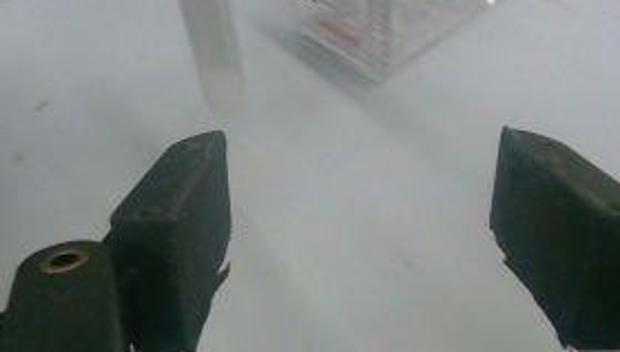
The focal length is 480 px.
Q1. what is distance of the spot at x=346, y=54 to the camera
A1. approx. 0.284 m

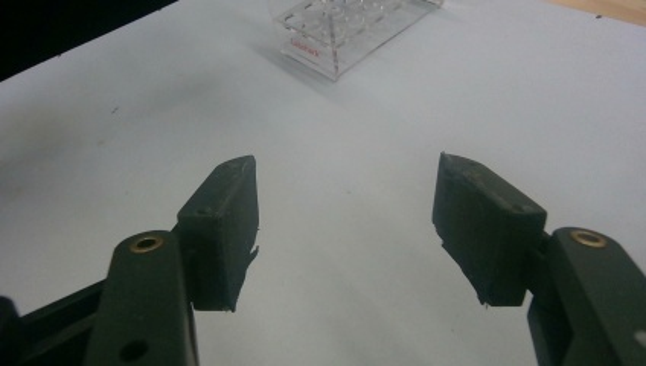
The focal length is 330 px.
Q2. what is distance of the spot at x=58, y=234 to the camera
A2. approx. 0.226 m

